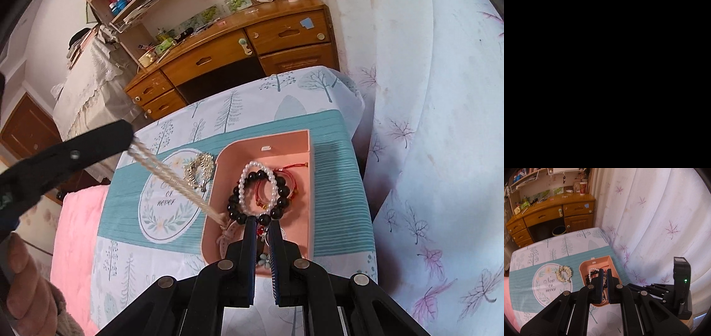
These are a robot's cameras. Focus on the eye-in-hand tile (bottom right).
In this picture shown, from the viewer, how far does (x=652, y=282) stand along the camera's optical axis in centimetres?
39.2

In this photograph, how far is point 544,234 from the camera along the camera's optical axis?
29.50 inches

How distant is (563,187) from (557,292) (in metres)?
1.313

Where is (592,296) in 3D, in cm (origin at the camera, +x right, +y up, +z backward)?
(-1.3, -4.7, -6.9)

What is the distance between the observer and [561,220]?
739 mm

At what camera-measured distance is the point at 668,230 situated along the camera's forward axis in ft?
0.712

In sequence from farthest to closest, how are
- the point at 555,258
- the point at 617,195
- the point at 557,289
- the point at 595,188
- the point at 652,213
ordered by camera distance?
1. the point at 595,188
2. the point at 617,195
3. the point at 555,258
4. the point at 652,213
5. the point at 557,289

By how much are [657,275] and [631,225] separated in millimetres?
316

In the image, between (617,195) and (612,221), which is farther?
(612,221)

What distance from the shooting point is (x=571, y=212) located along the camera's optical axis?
2.367ft

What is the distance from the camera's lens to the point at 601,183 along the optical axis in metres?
0.535

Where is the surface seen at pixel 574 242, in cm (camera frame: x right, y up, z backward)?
(-16.6, 3.5, -40.0)

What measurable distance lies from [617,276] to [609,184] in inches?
25.62

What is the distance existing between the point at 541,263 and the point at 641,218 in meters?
0.538

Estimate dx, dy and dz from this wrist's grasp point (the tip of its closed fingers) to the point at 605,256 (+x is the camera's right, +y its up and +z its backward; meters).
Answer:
(-0.001, 0.006, -0.191)

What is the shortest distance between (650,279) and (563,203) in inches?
37.63

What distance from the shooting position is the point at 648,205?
28.4 cm

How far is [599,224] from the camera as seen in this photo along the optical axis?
790mm

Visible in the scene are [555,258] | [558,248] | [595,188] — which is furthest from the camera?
[595,188]

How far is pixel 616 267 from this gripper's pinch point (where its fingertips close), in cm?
23.2

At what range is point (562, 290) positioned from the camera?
0.813ft

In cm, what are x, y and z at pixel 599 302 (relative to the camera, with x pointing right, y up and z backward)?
(-0.7, -5.2, -6.6)

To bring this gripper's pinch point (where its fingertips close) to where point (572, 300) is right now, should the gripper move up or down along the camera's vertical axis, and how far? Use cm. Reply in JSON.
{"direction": "down", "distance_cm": 1.7}

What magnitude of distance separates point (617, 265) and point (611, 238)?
39.9cm

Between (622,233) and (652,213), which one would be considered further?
(622,233)

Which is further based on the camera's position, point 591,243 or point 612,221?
point 612,221

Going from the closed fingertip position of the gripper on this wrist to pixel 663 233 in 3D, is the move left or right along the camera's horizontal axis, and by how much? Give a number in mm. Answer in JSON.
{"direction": "right", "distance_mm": 219}
